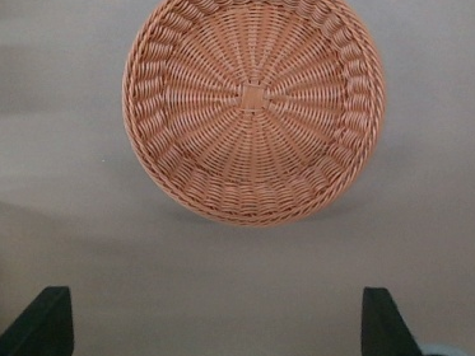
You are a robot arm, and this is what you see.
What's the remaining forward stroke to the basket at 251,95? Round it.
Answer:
Counting only the direction the gripper points, the basket at 251,95 is ahead of the jaw tips by 17 inches.
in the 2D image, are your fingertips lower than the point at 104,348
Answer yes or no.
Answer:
No.
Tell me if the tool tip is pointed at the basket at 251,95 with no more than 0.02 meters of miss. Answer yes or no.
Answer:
no
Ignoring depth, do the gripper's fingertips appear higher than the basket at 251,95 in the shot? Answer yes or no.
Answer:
No.
